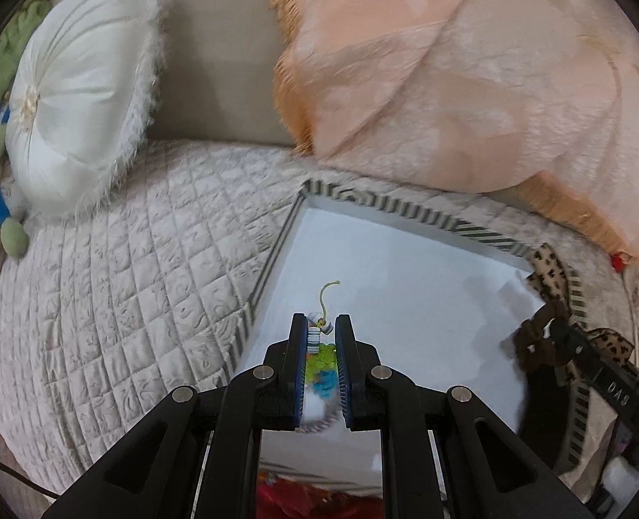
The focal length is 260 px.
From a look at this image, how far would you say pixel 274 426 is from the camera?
66 millimetres

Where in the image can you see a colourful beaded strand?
[323, 361]

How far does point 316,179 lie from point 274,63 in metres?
0.168

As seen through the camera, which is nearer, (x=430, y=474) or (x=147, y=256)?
(x=430, y=474)

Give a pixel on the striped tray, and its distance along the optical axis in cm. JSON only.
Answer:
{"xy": [412, 215], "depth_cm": 23.1}

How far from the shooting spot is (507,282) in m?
0.222

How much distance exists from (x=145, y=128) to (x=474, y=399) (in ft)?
1.107

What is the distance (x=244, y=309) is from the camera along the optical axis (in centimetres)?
16.6

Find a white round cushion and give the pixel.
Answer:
(72,98)

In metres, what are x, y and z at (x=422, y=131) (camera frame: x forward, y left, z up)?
(0.244, -0.111, 0.138)

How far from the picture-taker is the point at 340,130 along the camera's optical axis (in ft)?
0.859

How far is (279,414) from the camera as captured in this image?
0.066m

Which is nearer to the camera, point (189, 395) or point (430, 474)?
point (430, 474)

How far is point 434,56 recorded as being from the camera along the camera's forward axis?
0.183m

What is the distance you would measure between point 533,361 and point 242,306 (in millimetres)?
260

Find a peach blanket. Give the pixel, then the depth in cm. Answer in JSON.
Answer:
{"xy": [463, 89], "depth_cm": 19.5}

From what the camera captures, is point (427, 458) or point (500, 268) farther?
point (500, 268)

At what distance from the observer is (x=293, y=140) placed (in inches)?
12.70

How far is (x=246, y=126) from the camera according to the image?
12.87 inches

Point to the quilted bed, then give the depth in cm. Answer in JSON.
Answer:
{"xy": [123, 289], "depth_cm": 20.6}

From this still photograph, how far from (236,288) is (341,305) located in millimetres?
88

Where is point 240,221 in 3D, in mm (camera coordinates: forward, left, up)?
(250, 78, 38)
